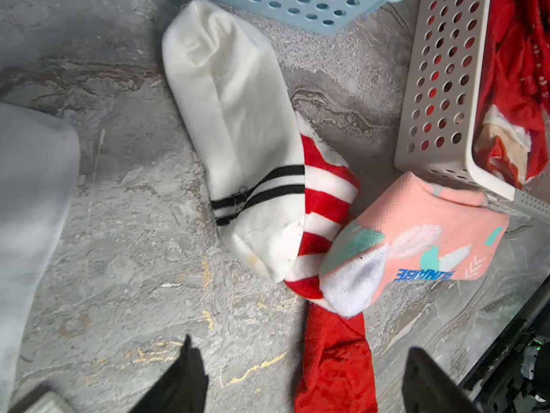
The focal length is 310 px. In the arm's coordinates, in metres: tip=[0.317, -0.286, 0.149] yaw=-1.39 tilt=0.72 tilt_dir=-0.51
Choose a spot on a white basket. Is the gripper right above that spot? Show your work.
White basket: pixel (441, 71)
Where the gripper would land: (210, 282)
Gap right in the image ~ 0.178 m
Gap up in the image ~ 0.155 m
Image right, in the arm's axes = (cos(yaw), sin(yaw)) = (cos(-1.39), sin(-1.39)) = (0.180, -0.984)
Image up, in the arm's axes = (-sin(yaw), cos(yaw)) = (0.984, 0.180)
Move = gap right * image right + gap up * image up = 0.178 * (0.180, -0.984) + 0.155 * (0.984, 0.180) = (0.185, -0.147) m
Target = tip + move = (0.317, -0.286) + (0.185, -0.147) = (0.502, -0.433) m
Length of the move = sqrt(0.185**2 + (-0.147)**2) = 0.236 m
Lined up (within 0.02 m)? 0.236 >= 0.02, so no
